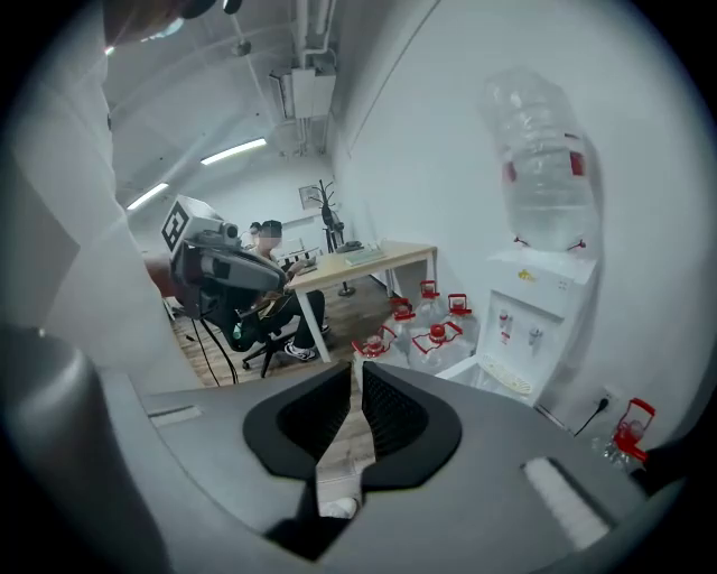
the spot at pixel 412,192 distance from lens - 1.2 m
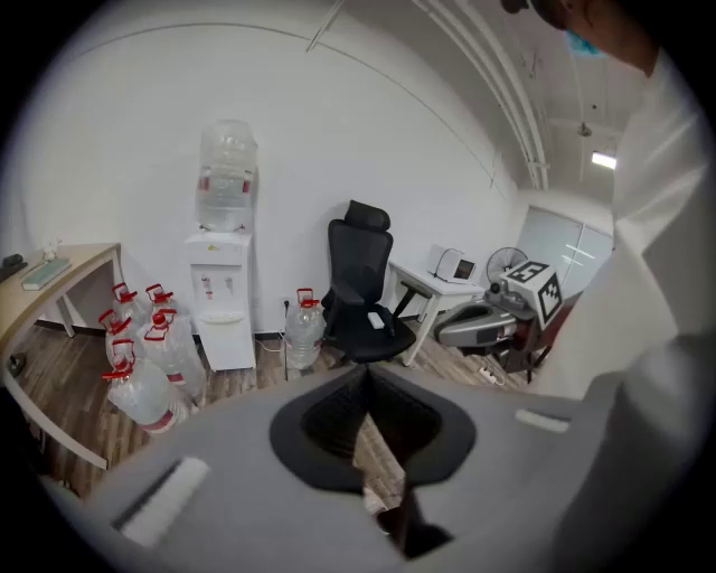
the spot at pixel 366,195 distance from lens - 1.1 m
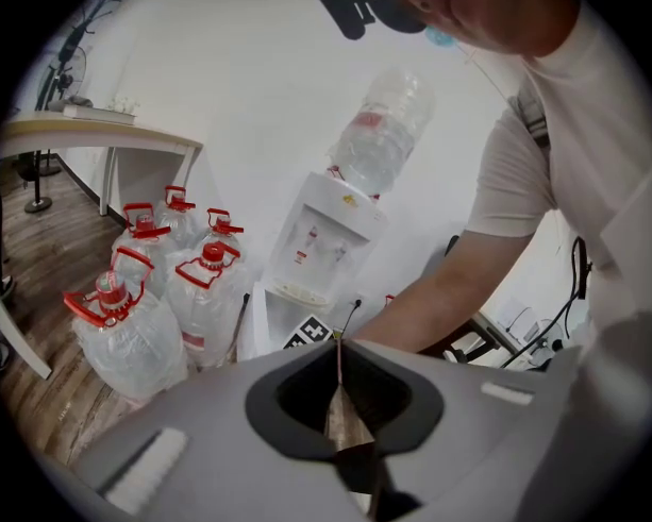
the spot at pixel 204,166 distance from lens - 0.6 m
